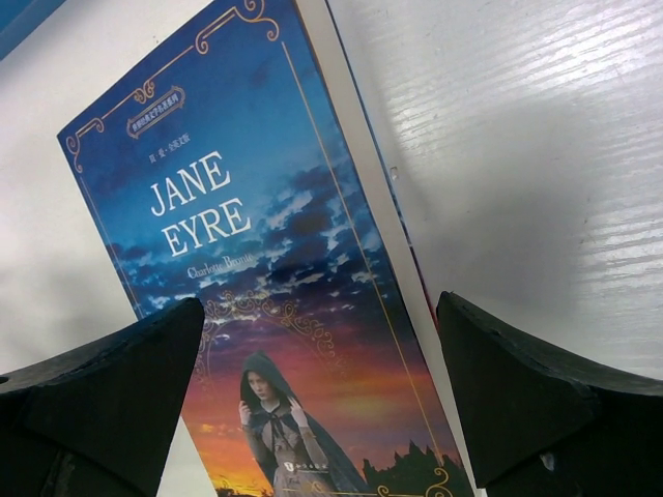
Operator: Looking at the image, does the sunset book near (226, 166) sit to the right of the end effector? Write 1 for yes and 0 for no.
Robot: 0
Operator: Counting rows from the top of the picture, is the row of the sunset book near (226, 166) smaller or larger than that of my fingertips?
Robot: smaller
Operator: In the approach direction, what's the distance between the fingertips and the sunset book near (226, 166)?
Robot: 41 mm
